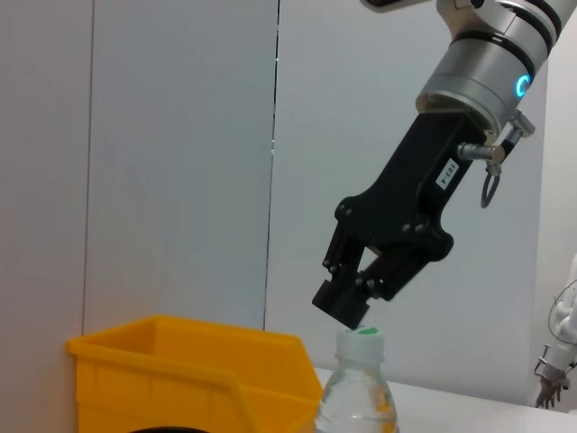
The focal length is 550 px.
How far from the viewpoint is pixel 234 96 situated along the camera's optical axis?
78.9 centimetres

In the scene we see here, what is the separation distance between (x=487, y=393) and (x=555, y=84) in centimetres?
194.8

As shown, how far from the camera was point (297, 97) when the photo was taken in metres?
0.900

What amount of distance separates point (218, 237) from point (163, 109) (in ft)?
0.691

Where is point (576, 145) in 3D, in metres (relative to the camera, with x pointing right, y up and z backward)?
(1.228, 0.306, -2.321)

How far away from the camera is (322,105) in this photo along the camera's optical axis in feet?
2.903

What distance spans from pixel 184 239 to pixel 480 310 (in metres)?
0.439

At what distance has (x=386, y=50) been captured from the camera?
844 mm

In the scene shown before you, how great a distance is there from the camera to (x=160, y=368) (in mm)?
476

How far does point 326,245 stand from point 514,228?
27.8 centimetres

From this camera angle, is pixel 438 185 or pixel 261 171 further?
pixel 261 171

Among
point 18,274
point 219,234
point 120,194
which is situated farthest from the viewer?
point 219,234

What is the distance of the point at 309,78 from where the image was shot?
89.1cm

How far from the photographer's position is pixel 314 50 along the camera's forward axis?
885 mm

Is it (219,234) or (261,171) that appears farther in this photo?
(261,171)

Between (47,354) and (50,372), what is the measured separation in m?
0.017

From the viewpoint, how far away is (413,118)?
0.832 m

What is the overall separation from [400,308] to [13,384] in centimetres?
56.0

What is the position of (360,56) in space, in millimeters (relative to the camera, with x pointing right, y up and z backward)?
(120, 253, -859)

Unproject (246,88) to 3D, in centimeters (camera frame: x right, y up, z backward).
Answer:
(-5.4, 19.5, -82.5)

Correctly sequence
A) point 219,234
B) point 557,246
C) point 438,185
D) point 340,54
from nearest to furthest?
1. point 438,185
2. point 219,234
3. point 340,54
4. point 557,246

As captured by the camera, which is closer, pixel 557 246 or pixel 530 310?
pixel 530 310

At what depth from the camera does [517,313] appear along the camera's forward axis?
0.784 metres
